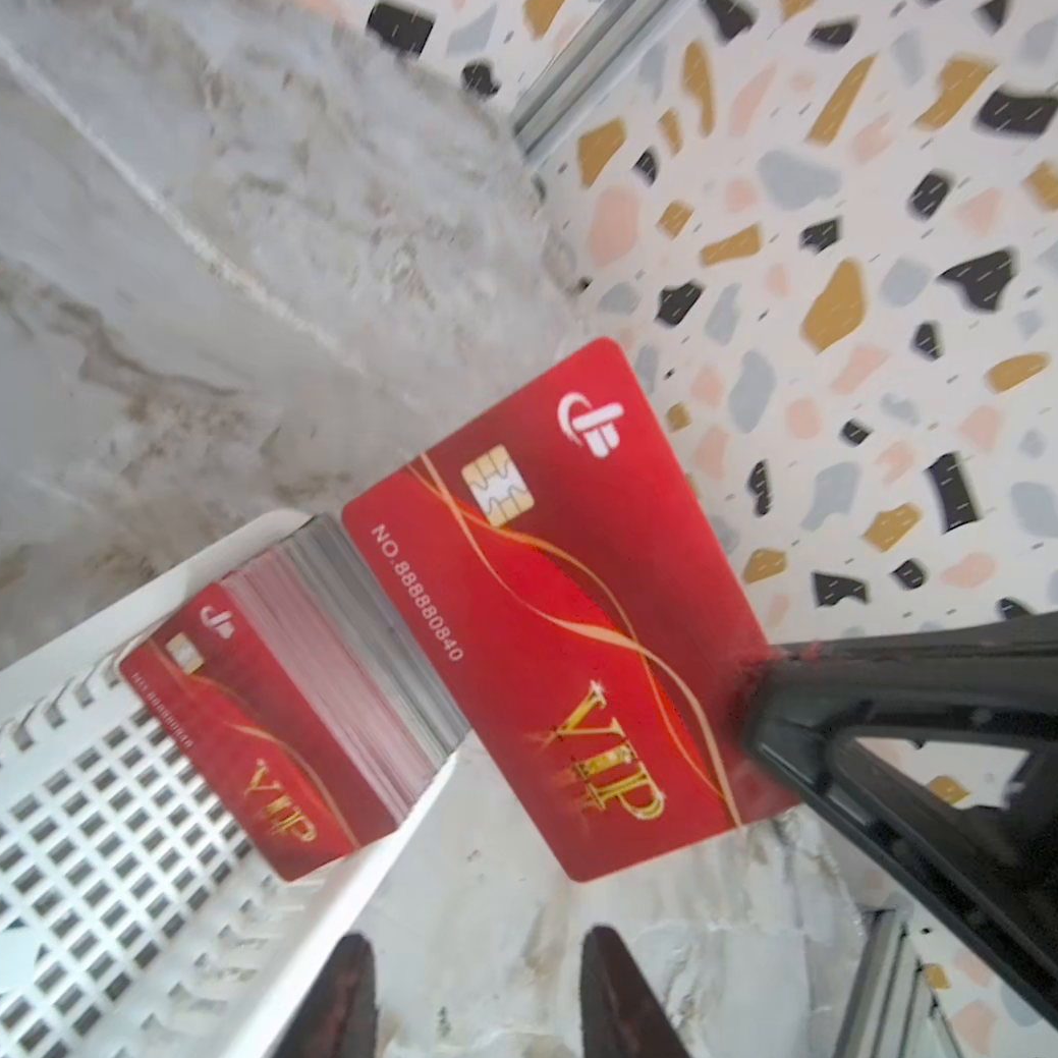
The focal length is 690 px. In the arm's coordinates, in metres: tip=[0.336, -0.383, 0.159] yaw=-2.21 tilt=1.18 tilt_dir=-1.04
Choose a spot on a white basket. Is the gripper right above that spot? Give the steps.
White basket: pixel (10, 963)
Going straight down, the gripper lands at: (115, 998)
Offset right in the image ≈ -0.027 m
Offset up in the image ≈ 0.006 m
Image right, in the arm's axes = (cos(yaw), sin(yaw)) = (cos(-2.21), sin(-2.21)) = (-0.597, -0.803)
Image up, in the arm's axes = (-sin(yaw), cos(yaw)) = (0.803, -0.597)
Move = offset right × image right + offset up × image up = -0.027 × (-0.597, -0.803) + 0.006 × (0.803, -0.597) = (0.021, 0.018) m
New position = tip + move = (0.336, -0.383) + (0.021, 0.018) = (0.357, -0.365) m
Length of the move = √(0.021² + 0.018²) = 0.028 m
Lined up (within 0.02 m)? 0.028 ≥ 0.02, so no
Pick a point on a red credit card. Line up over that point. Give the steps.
Red credit card: pixel (540, 547)
Going straight down, the gripper lands at: (115, 998)
Offset right in the image ≈ -0.002 m
Offset up in the image ≈ 0.056 m
Image right, in the arm's axes = (cos(yaw), sin(yaw)) = (cos(-2.21), sin(-2.21)) = (-0.597, -0.803)
Image up, in the arm's axes = (-sin(yaw), cos(yaw)) = (0.803, -0.597)
Move = offset right × image right + offset up × image up = -0.002 × (-0.597, -0.803) + 0.056 × (0.803, -0.597) = (0.046, -0.032) m
New position = tip + move = (0.336, -0.383) + (0.046, -0.032) = (0.382, -0.415) m
Length of the move = √(0.046² + (-0.032)²) = 0.056 m
Lined up already (within 0.02 m)? 0.056 ≥ 0.02, so no
